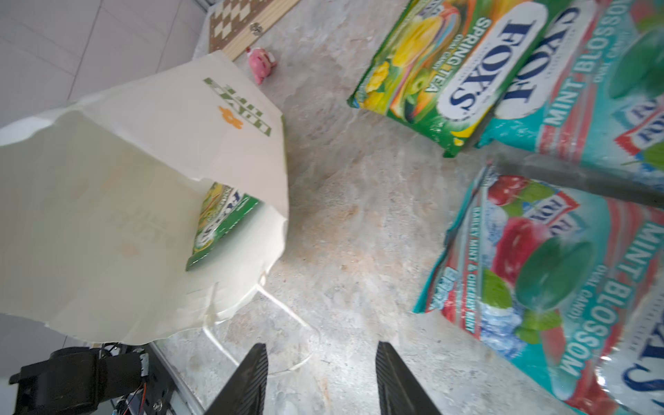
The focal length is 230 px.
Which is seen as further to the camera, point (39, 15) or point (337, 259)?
point (39, 15)

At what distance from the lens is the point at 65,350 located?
34.8cm

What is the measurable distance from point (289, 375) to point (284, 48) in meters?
0.464

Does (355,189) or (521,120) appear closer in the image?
(521,120)

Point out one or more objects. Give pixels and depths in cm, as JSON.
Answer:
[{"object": "green-yellow snack packet", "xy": [222, 222], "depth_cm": 27.3}]

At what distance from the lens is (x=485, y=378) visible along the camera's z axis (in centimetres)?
18.4

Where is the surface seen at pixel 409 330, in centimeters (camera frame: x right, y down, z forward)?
(8.4, 9.4, 21.8)

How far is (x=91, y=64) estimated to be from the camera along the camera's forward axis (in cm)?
50.4

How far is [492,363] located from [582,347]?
5.8 centimetres

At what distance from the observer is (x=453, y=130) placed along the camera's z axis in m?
0.199

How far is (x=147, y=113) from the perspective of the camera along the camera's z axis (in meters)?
0.145

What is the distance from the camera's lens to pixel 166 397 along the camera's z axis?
0.376 meters

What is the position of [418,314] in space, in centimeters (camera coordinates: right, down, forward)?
(9.2, 8.0, 21.7)

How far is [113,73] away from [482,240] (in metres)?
0.769

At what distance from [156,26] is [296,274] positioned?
68.7 cm

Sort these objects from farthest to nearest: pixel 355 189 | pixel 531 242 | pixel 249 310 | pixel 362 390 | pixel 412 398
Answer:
1. pixel 249 310
2. pixel 355 189
3. pixel 362 390
4. pixel 531 242
5. pixel 412 398

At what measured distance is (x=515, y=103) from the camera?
7.03 inches

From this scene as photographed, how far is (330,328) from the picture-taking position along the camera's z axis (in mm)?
260
